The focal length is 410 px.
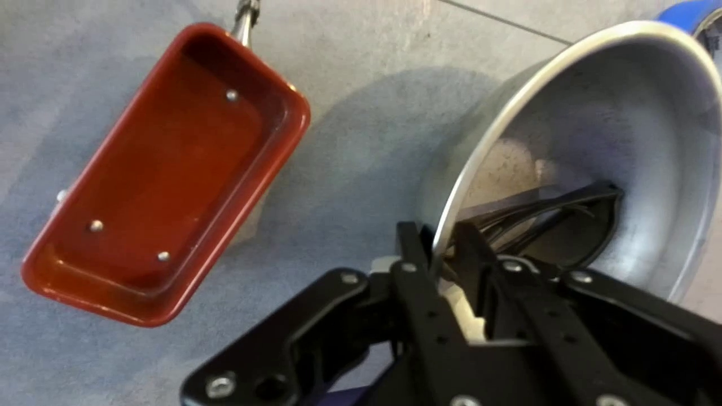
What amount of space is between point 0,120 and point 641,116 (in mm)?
286

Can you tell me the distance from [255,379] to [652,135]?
0.239 metres

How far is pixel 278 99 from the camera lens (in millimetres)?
150

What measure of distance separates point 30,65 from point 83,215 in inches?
2.21

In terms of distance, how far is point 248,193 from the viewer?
15.4cm

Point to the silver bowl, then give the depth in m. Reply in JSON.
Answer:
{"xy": [649, 130], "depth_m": 0.223}

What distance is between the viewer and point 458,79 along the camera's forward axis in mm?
220

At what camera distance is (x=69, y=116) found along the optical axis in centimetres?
15.5

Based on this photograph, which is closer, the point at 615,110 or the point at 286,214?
the point at 286,214

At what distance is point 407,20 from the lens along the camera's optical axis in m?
0.199

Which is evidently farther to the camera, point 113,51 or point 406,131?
point 406,131

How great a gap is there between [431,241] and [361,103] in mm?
85

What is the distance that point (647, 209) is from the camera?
23.9 centimetres

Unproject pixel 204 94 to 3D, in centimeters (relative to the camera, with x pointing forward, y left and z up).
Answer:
(14.7, 5.6, 3.9)

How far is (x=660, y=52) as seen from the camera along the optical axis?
0.177 meters

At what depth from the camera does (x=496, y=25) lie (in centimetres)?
22.1

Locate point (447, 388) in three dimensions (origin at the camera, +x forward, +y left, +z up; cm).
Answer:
(7.2, -1.5, -3.2)

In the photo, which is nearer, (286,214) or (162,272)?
(162,272)
